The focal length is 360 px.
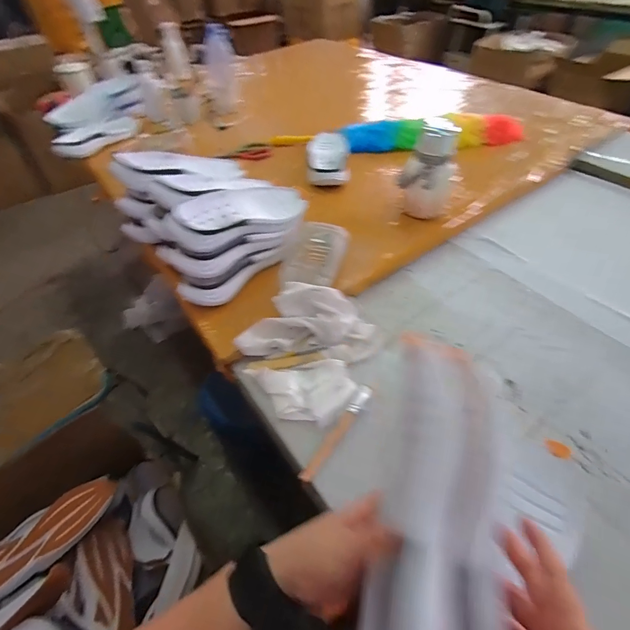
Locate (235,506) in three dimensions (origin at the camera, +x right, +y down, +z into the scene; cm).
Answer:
(-23.9, 58.0, 109.2)

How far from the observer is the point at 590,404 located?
541mm

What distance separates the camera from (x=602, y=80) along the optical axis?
2.053 metres

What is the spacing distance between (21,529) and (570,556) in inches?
38.40

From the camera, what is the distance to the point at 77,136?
1.059m

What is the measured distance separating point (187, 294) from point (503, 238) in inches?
50.27

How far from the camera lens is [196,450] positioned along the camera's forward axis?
1.258m

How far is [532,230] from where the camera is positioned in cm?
133.4

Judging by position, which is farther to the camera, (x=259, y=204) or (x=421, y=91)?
(x=421, y=91)

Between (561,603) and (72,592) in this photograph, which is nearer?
(561,603)

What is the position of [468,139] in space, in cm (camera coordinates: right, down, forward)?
(41.5, -47.5, 98.0)

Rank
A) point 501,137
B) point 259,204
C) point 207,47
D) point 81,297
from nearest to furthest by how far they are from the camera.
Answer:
point 259,204
point 501,137
point 207,47
point 81,297

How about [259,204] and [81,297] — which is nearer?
[259,204]

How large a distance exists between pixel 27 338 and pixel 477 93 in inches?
82.23

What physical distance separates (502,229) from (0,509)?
1.698m

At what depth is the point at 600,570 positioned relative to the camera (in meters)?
0.434

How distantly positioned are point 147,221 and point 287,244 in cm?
25.6

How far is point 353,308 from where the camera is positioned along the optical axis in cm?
61.0

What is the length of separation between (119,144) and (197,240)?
826 millimetres

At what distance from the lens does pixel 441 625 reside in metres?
0.244

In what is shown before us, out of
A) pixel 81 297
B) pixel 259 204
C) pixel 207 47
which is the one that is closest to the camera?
pixel 259 204

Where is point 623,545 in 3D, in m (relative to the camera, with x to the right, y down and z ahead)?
(0.370, 0.276, 0.434)

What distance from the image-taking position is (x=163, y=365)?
58.19 inches
